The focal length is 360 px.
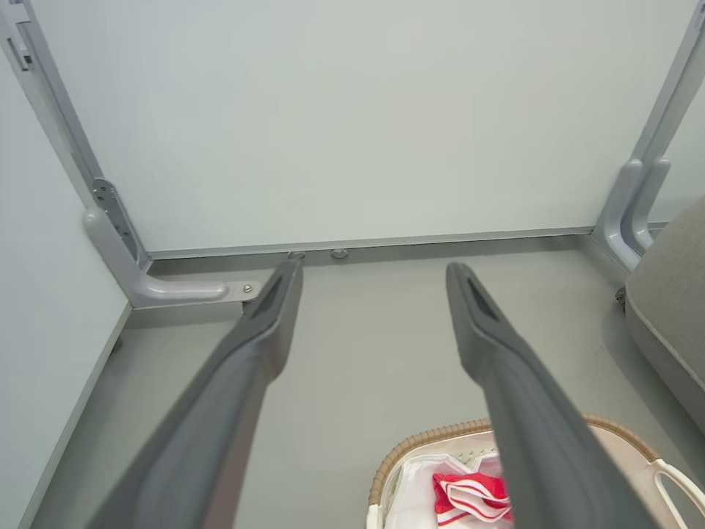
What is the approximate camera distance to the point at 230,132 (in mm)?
566

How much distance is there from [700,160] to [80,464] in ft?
3.967

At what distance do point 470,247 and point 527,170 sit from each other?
0.726 ft

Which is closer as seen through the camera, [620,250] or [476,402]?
[476,402]

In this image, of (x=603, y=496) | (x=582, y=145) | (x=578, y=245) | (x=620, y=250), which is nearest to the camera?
(x=603, y=496)

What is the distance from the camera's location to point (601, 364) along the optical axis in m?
0.587

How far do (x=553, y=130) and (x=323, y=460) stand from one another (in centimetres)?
64.9

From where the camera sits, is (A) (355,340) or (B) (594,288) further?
(B) (594,288)

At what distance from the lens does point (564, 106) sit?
0.582 m

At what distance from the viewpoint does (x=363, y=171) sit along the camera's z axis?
2.066 feet

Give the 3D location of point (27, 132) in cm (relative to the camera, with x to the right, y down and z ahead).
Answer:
(-37.1, -15.1, 40.0)

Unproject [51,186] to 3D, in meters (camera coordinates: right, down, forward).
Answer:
(-0.370, -0.096, 0.437)

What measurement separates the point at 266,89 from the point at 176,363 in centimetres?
46.7

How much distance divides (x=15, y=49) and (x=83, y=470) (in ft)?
1.741

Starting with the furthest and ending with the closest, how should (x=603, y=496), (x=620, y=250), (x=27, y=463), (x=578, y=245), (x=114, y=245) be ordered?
(x=578, y=245)
(x=620, y=250)
(x=114, y=245)
(x=27, y=463)
(x=603, y=496)

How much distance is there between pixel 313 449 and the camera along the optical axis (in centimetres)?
50.5

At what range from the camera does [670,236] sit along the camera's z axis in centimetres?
48.1

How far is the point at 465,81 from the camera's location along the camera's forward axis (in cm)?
54.2

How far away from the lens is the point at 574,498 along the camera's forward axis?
0.168ft

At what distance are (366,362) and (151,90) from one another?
0.531 meters

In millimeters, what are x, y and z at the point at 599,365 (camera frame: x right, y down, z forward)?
(418, 171, 587)

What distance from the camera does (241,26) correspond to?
1.548 feet

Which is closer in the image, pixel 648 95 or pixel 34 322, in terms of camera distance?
pixel 34 322
